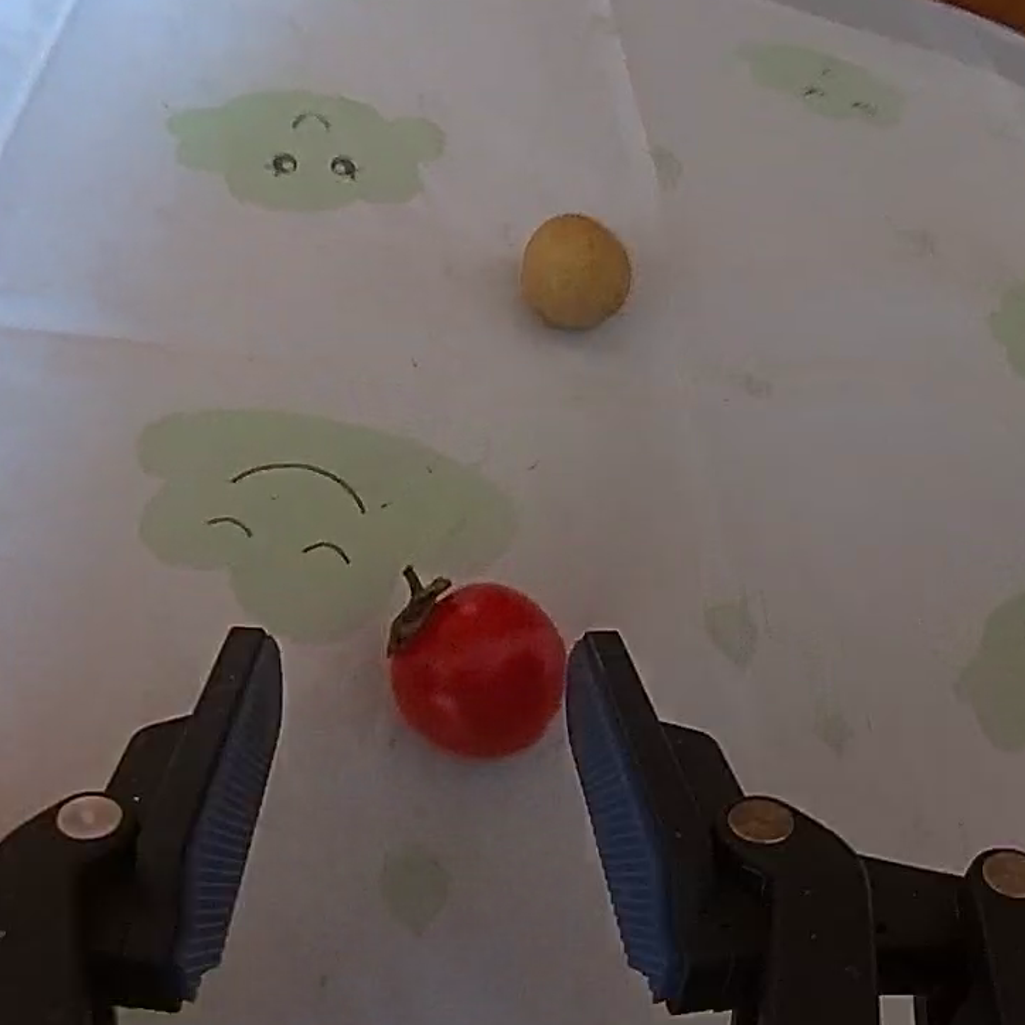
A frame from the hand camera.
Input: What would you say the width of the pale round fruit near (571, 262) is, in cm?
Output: 2.4 cm
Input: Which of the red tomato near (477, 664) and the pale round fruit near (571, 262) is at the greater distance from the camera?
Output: the pale round fruit
